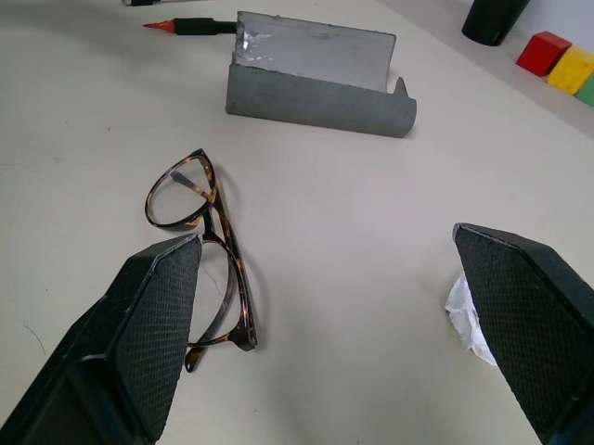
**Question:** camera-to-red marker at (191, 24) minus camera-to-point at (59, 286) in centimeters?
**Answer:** 18.9 cm

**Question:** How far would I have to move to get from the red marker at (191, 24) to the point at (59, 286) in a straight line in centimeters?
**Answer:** 30.1 cm

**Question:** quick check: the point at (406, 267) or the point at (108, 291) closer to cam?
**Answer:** The point at (108, 291)

